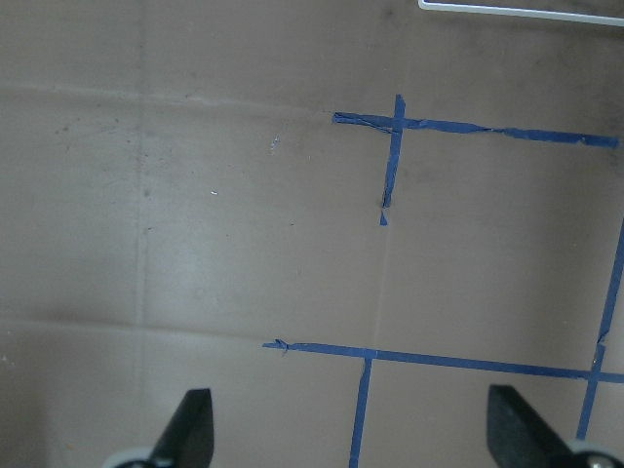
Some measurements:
Query: Give the depth of point <397, 376> relative to the camera.
Result: Approx. 48.7 cm
Query: How far into the scene is point <404, 78>, counting from the camera?
Result: Approx. 43.4 cm
Query: What's the depth of point <374, 264> in this frame?
Result: Approx. 46.6 cm
Query: Along the viewing direction, how far away is point <269, 209>?
Result: Approx. 46.0 cm
Query: Point <269, 209> is how far from point <185, 171>?
Result: Approx. 9.2 cm
Query: i need the depth for point <185, 171>
Result: Approx. 45.6 cm
Query: What depth would a depth sensor at the camera report for point <601, 100>?
Result: Approx. 43.1 cm
Query: How far would I have to move to get from point <601, 100> to point <374, 264> in a straight line?
Result: Approx. 26.7 cm
